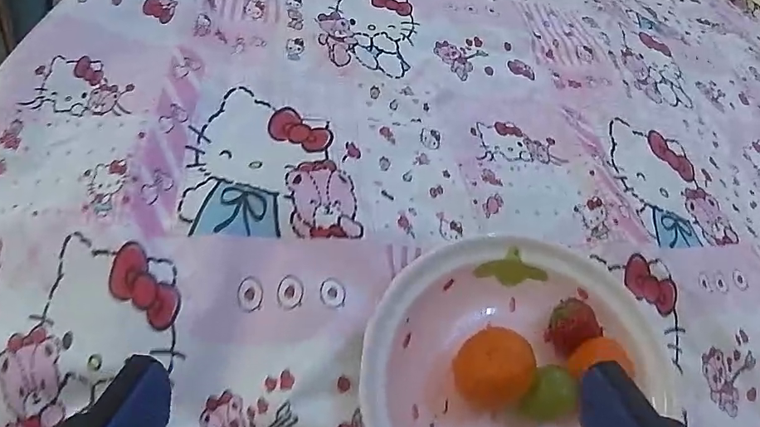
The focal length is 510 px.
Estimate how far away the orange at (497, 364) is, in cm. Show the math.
True span ≈ 4.4 cm
Opposite edges: (465, 397), (524, 338)
Span in the image = √((524 − 465)² + (397 − 338)²) = 83 px
Depth = focal length × true span ÷ span in the image = 510 × 4.4 ÷ 83 = 27.0 cm
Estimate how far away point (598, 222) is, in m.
0.342
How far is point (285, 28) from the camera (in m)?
0.408
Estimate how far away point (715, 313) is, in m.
0.310
